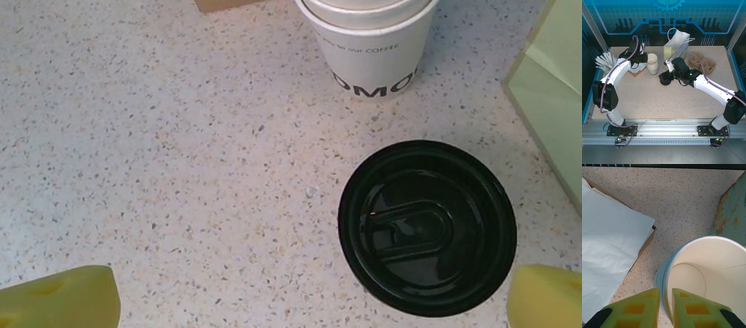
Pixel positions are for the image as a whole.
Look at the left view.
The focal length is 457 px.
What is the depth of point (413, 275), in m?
0.24
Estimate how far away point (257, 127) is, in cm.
34.6
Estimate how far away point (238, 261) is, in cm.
30.7
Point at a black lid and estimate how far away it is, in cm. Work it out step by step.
Pixel: (427, 227)
Edges: (386, 147), (467, 310)
Size in the image = √((467 − 386)² + (310 − 147)²) = 182 px
Real size ≈ 9.4 cm
Depth = focal length × real size ÷ size in the image = 457 × 9.4 ÷ 182 = 23.6 cm
